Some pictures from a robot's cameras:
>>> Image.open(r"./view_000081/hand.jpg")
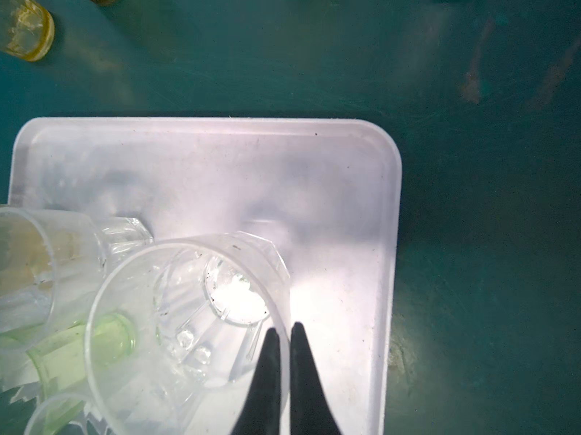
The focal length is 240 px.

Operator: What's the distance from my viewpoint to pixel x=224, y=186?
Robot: 21.0 cm.
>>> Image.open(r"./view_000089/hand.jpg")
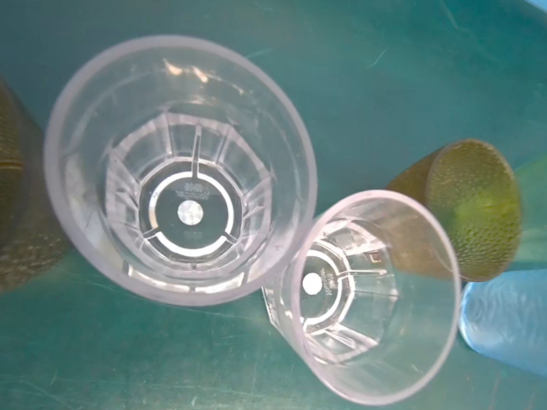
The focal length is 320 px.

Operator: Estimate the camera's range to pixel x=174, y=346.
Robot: 18.1 cm.
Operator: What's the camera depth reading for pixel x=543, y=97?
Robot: 30.2 cm.
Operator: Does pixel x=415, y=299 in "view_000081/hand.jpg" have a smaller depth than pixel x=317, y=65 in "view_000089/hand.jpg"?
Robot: Yes.
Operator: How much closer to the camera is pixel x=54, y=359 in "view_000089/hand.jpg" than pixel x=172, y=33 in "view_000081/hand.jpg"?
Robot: 5.0 cm.
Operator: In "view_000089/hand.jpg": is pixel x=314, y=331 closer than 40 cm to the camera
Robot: Yes.
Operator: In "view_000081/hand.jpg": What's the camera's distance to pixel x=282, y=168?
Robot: 20.0 cm.
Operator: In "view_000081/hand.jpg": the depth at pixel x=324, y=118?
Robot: 19.5 cm.
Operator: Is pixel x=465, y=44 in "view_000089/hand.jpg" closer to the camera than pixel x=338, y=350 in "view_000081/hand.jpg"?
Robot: No.
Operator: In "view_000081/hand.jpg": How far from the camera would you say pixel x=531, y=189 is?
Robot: 17.3 cm.
